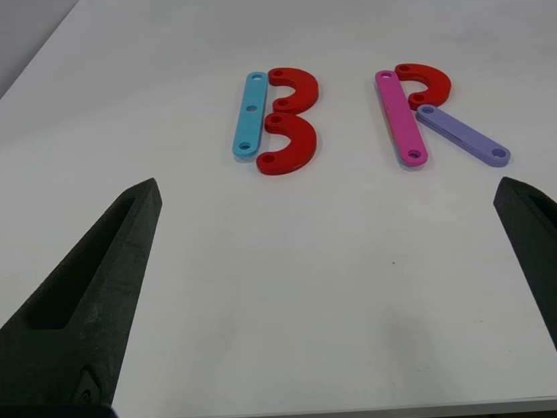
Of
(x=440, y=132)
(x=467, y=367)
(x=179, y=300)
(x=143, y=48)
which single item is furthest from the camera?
(x=143, y=48)

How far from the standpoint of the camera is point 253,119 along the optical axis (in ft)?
1.171

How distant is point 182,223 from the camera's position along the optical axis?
0.303 m

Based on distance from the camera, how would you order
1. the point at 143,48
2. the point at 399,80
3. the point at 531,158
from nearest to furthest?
the point at 531,158, the point at 399,80, the point at 143,48

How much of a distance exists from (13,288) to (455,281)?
274 millimetres

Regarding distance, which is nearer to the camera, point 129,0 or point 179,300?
point 179,300

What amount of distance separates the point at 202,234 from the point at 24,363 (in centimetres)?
22.4

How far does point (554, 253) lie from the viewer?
94 mm

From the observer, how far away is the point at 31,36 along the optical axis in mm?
517

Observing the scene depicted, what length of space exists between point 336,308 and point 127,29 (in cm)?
45.9

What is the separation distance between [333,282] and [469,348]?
81 mm

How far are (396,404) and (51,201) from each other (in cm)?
28.0

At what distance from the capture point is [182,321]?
251 mm

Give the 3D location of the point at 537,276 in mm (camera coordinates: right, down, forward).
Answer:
(63, 16, 102)

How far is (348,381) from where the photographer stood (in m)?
0.218

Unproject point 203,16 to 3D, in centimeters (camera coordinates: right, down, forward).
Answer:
(-9.3, -24.1, 54.3)

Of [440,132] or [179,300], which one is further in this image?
[440,132]

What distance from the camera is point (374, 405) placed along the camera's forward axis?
0.208m

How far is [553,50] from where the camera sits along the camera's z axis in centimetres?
40.4

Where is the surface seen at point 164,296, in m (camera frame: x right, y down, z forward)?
(-0.068, 0.053, 0.264)

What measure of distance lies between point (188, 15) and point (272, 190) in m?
0.344

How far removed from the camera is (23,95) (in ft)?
1.466

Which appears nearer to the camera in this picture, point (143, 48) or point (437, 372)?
point (437, 372)
